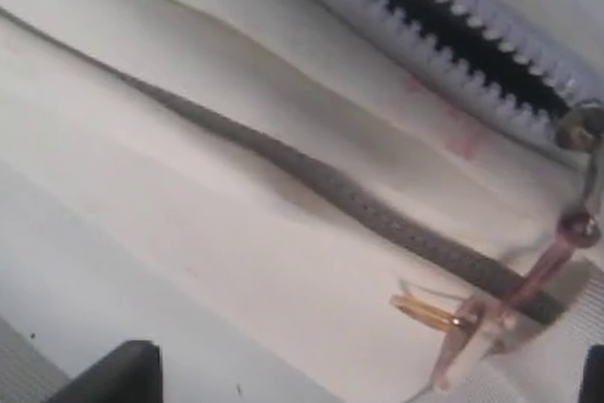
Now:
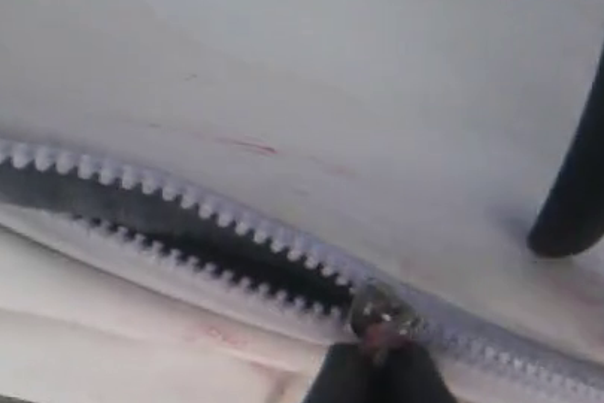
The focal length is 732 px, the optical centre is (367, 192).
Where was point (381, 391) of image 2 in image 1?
on the gripper
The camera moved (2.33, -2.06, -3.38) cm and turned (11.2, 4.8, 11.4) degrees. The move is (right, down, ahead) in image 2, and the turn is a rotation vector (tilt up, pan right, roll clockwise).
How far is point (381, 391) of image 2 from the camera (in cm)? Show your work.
Match in image 1: it moves with the camera, so can't triangulate
Depth by eye ≈ 10.1 cm
